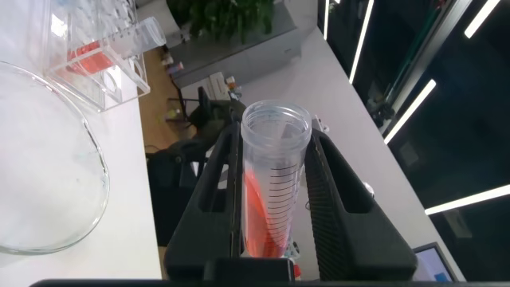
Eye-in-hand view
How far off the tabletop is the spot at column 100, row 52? Measured up from the tabletop, the spot at column 100, row 52 is at 56 millimetres.
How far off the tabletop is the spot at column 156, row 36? Measured up from the tabletop, the spot at column 156, row 36 is at 117 millimetres.
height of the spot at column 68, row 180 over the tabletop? Relative to the tabletop, the height of the spot at column 68, row 180 is 0 millimetres.
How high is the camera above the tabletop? The camera is 202 millimetres above the tabletop.
